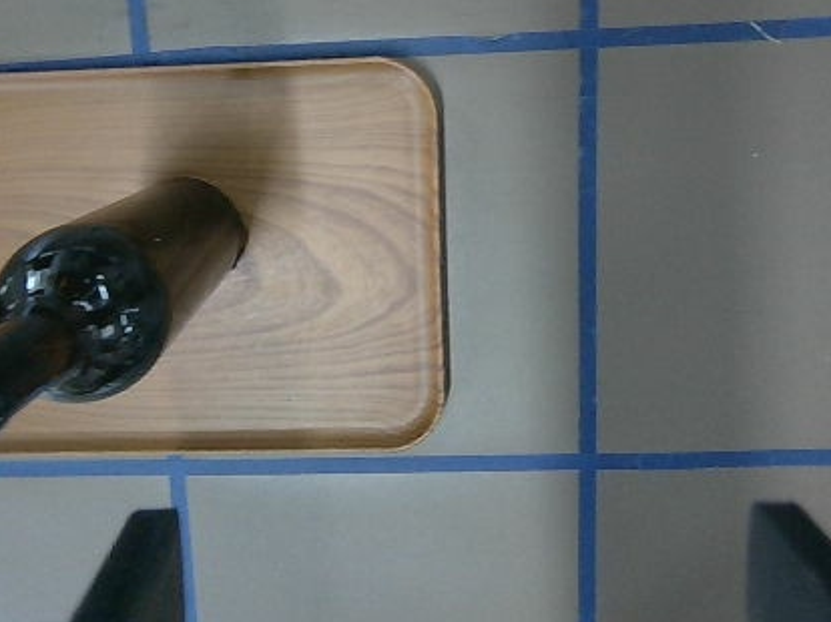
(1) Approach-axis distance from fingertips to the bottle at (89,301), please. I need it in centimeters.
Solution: 19.4 cm
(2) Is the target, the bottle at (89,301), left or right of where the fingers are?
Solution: left
